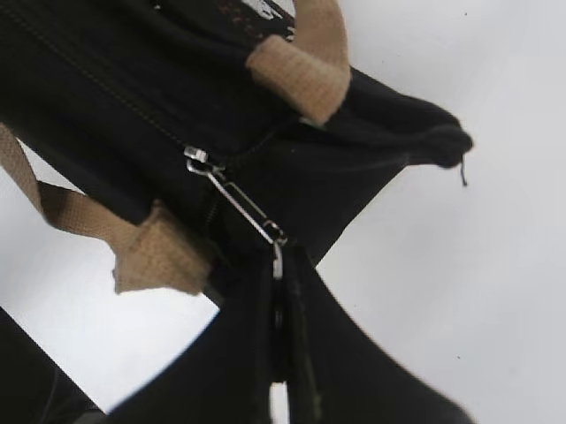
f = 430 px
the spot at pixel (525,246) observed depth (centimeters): 29.0
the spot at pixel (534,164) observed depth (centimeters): 28.3
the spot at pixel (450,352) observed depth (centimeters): 30.3
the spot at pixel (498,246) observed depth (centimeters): 29.1
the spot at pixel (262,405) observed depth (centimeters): 5.8
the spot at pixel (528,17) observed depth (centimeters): 27.0
